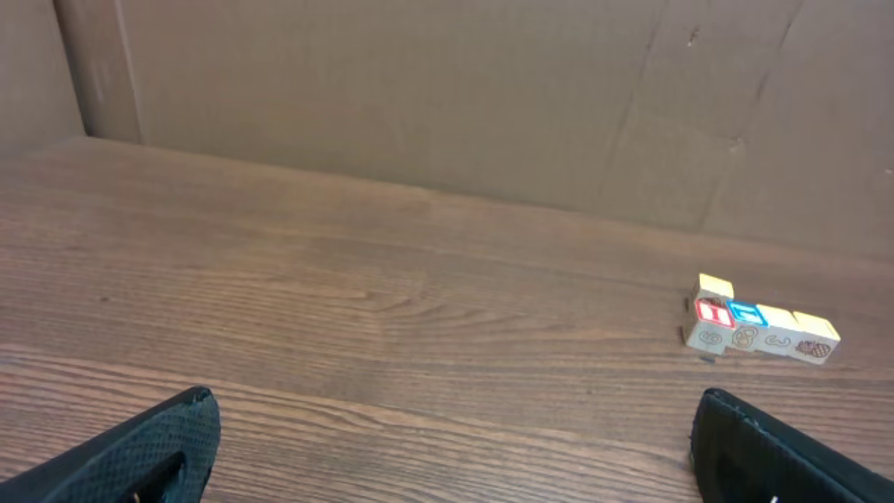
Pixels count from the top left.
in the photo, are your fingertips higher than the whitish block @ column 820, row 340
No.
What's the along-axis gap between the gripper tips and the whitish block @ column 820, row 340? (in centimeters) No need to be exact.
About 25 cm, forward only.
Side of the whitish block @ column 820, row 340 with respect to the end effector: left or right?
For the whitish block @ column 820, row 340, it's right.
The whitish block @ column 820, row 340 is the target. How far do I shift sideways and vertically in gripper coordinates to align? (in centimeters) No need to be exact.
The gripper should go 32 cm to the right and 17 cm down.
